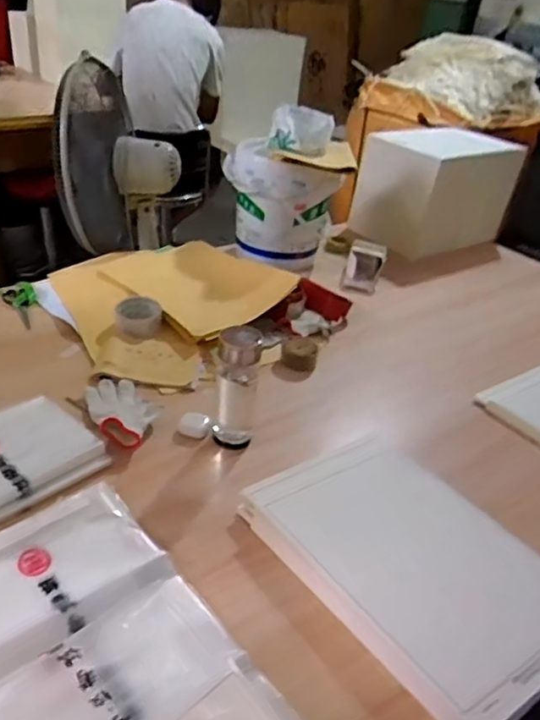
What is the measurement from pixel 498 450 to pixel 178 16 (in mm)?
1949

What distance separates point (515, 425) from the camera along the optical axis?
1054 mm

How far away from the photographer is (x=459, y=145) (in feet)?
5.721

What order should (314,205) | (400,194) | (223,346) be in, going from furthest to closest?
(400,194), (314,205), (223,346)

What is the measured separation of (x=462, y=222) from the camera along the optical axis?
1.718 metres

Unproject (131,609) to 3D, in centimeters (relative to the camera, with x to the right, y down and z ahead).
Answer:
(-14.7, 26.5, 58.2)

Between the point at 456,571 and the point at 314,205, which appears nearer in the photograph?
the point at 456,571

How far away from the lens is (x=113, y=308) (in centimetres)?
119.5

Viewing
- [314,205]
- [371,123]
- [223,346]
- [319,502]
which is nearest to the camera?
[319,502]

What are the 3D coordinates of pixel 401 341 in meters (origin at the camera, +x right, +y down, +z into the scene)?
(0.250, -0.028, 1.165)

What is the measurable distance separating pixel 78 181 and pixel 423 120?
4.168 ft

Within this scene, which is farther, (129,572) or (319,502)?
(319,502)

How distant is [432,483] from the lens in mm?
794

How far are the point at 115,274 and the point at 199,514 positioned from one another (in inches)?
27.40

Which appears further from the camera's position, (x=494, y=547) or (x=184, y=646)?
(x=494, y=547)

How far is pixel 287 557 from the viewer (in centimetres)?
74.3

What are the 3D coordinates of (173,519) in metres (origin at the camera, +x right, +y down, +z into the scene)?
(-0.142, 0.234, 0.827)

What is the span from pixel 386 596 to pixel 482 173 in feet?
3.977

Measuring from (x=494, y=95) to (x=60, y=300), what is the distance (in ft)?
5.722

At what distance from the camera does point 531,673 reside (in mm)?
596

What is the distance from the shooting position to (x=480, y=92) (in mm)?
2266

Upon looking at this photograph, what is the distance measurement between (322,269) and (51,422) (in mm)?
878

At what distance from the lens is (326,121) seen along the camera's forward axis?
1.434 metres
